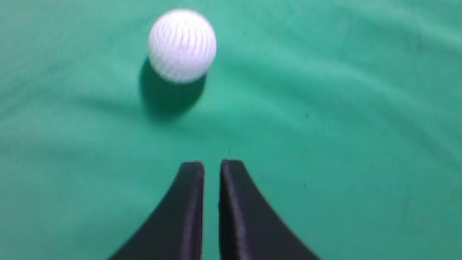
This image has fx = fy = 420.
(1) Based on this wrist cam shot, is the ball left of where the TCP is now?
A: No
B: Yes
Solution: B: Yes
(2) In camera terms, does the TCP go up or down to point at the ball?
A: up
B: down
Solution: A: up
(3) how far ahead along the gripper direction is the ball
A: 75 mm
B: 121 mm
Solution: B: 121 mm
